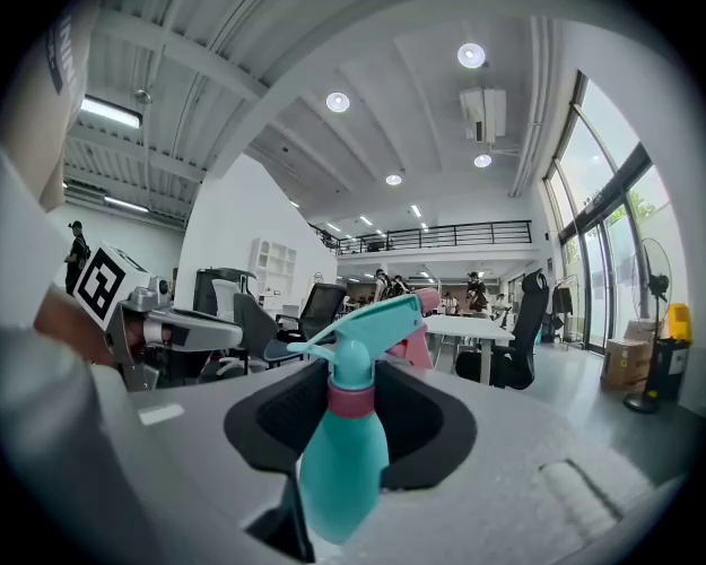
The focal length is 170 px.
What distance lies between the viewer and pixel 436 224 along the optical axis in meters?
5.479

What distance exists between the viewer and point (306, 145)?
4709mm

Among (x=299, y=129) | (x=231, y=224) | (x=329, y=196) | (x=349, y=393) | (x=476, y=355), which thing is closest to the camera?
(x=349, y=393)

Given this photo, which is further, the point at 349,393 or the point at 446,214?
the point at 446,214

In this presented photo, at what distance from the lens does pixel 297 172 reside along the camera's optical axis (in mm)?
5958

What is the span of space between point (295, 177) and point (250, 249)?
496.6 cm

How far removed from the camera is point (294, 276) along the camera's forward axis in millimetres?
3925

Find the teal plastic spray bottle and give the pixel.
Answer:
(342, 457)

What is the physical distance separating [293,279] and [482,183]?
6.615 metres

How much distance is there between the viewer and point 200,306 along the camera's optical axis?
1.666 meters

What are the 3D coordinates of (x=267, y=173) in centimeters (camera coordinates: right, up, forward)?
(-189.5, 240.5, 314.0)

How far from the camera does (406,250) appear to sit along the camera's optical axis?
18.819 feet

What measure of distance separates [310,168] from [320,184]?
95.1 centimetres

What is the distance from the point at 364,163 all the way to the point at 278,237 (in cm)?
427.0

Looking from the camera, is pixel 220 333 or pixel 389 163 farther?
pixel 389 163

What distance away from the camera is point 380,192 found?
249.15 inches

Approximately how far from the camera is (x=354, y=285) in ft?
26.845

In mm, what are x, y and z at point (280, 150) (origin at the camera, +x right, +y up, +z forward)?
(-2545, 4637, 4835)
